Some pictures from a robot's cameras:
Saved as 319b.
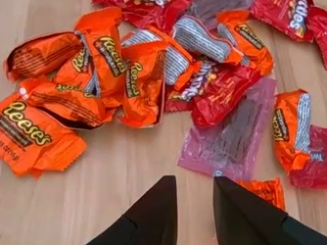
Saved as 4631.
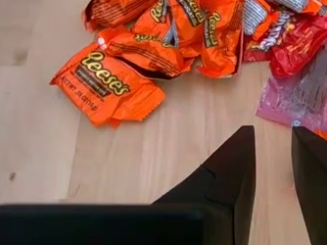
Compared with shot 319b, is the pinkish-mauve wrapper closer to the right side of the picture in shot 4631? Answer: yes
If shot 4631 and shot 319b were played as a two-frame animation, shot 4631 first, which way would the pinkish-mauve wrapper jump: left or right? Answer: left
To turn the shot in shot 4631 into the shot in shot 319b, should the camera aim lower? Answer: no
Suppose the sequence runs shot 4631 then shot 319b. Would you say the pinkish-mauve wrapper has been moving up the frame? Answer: no
